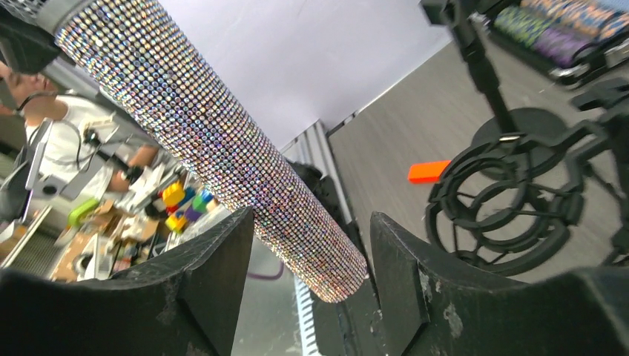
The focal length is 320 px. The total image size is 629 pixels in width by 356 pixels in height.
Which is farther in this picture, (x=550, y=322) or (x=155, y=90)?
(x=155, y=90)

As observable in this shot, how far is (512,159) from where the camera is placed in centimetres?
19.7

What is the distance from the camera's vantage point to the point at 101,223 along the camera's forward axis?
3160mm

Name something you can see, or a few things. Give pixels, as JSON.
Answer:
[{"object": "stand", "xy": [512, 201]}]

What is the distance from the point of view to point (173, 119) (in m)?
0.13

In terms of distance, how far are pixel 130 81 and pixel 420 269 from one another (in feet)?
0.38

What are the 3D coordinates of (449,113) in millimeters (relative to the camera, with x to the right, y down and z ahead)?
(215, -105, 513)

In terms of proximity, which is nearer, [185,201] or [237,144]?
[237,144]

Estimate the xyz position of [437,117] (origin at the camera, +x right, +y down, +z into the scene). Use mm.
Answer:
(199, -101, 527)

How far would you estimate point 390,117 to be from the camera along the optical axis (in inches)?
23.81

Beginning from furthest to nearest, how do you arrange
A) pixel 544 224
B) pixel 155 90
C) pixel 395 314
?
pixel 544 224, pixel 155 90, pixel 395 314

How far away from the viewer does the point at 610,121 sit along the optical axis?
0.540 feet

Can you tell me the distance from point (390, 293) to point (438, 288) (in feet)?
0.14

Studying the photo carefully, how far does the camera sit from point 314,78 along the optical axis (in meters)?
0.70

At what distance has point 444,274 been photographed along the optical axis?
0.07 metres

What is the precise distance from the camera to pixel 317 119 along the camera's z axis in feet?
2.52

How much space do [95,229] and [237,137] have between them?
3.63 metres
